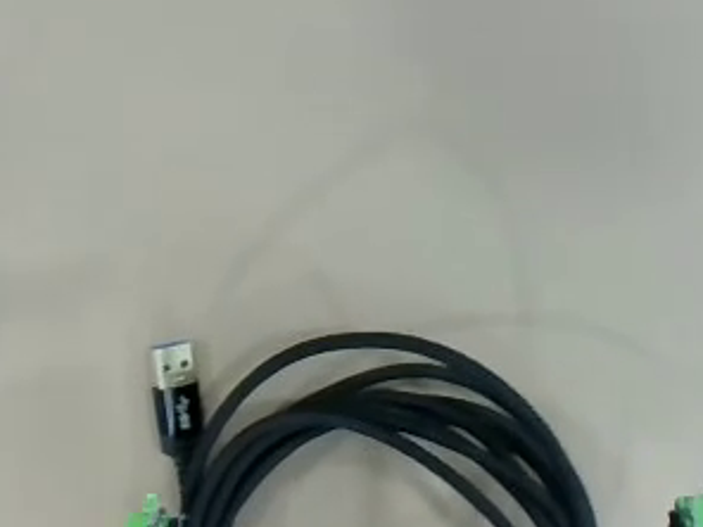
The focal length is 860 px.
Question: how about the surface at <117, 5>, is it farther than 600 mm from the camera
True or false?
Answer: False

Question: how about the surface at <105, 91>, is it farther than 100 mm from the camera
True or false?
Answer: True

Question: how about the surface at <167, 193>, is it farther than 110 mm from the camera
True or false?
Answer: True

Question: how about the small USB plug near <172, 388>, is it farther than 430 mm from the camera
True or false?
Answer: False

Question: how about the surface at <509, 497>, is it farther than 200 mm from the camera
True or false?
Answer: True

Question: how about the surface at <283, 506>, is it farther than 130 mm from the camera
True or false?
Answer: True

